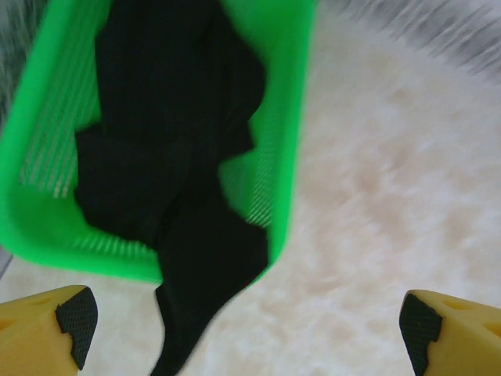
Would it be wrong to say the black tee at x=172, y=157 is in the left half of the picture?
no
If the gripper swept sideways toward the black tee at x=172, y=157, which of its sides, right or left, would the gripper reach last, as seen from the camera?
left
